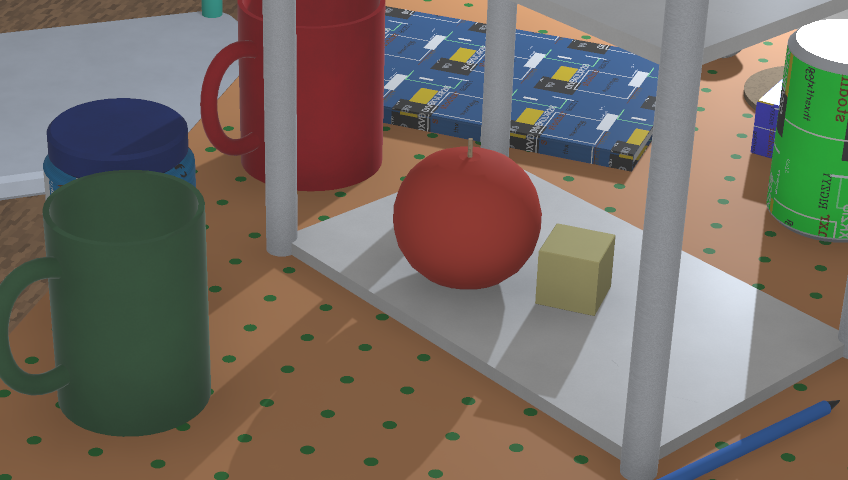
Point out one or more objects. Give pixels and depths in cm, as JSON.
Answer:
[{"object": "cube", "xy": [575, 269], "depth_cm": 95.9}]

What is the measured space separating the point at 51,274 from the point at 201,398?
0.331ft

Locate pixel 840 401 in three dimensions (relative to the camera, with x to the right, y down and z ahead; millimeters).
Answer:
(206, 80, 919)

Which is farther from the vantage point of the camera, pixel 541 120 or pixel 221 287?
pixel 541 120

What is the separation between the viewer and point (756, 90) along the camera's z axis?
1.231 meters

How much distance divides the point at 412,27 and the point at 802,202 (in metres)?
0.348

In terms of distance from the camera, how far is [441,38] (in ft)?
4.180

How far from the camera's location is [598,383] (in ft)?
2.998

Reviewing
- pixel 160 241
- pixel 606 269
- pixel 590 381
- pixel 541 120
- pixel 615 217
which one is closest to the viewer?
pixel 160 241

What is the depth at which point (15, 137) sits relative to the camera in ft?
7.140

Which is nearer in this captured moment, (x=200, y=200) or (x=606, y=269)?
(x=200, y=200)

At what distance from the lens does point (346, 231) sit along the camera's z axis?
104.1 cm

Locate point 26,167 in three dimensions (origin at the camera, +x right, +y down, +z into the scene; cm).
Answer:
(-45.1, -8.2, 211.1)

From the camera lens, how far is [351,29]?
3.463 ft

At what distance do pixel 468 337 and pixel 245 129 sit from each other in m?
0.233

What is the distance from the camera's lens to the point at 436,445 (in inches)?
34.55

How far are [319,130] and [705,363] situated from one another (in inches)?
10.99

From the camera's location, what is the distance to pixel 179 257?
84.3cm
